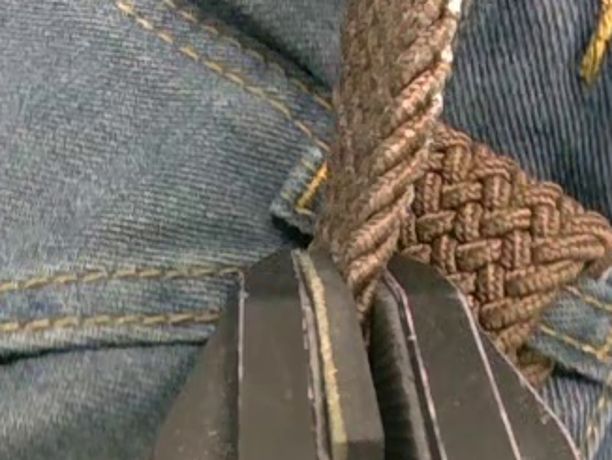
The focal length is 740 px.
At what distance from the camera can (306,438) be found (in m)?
0.059

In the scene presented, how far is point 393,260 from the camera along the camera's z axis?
81 mm

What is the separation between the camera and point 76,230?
0.329ft

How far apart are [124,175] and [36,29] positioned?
0.028 meters

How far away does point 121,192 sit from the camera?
0.341ft

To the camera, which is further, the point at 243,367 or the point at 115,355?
the point at 115,355

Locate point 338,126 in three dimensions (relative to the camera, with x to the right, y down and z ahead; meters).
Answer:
(0.004, -0.012, 0.091)

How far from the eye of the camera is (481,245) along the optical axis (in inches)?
3.58

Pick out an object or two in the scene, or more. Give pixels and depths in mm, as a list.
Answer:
- dark-brown braided belt (402, 143): 76 mm

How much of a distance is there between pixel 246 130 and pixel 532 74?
42mm

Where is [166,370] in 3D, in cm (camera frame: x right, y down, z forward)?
(-1.8, 1.8, 9.5)

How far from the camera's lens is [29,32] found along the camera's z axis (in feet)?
0.367

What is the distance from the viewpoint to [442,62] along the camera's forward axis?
77 millimetres

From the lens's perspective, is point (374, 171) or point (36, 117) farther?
point (36, 117)

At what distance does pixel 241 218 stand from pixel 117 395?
3.1 centimetres

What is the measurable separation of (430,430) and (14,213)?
0.217ft

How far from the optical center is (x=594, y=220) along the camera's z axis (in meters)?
0.099
